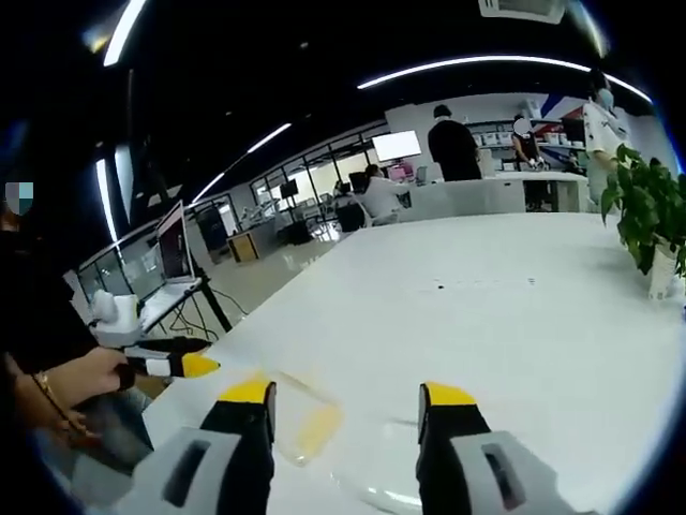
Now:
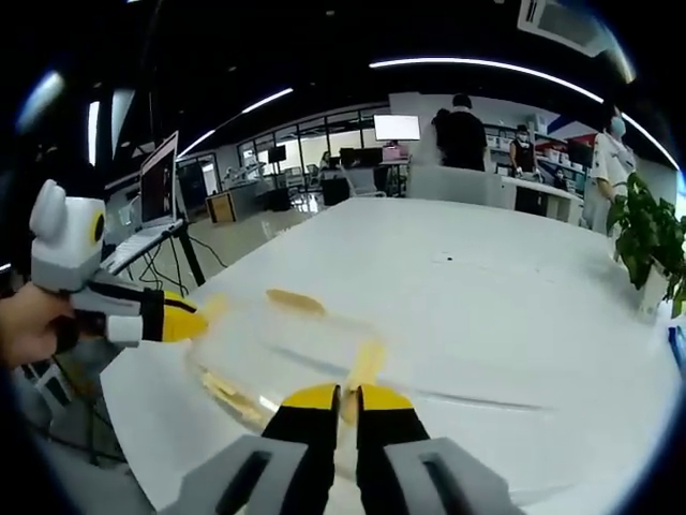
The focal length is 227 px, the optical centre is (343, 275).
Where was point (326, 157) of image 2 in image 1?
[338, 185]
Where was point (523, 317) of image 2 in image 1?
[507, 338]
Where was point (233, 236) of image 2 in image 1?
[257, 274]
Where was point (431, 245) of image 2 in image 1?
[425, 273]
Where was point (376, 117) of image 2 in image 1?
[374, 139]
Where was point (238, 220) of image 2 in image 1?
[261, 257]
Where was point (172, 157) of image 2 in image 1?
[181, 223]
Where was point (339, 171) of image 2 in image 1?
[351, 197]
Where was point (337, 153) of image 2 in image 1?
[347, 179]
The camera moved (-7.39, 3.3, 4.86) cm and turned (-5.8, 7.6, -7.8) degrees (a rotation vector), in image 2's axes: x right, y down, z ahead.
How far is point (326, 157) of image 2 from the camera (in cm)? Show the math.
Same point in image 1: (338, 185)
Lens distortion: too large to triangulate
Depth ~ 451.1 cm
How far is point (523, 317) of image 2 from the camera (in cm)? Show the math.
Same point in image 1: (507, 338)
Lens distortion: too large to triangulate
Depth ~ 25.4 cm
